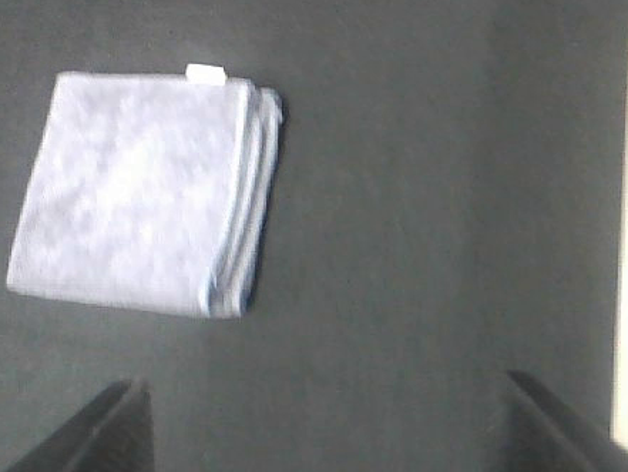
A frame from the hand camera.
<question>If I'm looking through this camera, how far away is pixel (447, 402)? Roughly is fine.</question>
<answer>40 cm</answer>
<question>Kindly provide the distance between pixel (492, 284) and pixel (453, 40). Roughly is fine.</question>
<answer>16 cm</answer>
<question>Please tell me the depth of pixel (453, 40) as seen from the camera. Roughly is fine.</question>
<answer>46 cm</answer>
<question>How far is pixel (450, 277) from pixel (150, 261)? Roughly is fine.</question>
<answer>19 cm</answer>
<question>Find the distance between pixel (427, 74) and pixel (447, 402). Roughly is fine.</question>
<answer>20 cm</answer>
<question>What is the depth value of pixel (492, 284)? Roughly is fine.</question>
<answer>41 cm</answer>
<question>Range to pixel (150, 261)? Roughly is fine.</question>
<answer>45 cm</answer>
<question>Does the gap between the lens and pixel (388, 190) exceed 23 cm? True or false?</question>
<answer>True</answer>
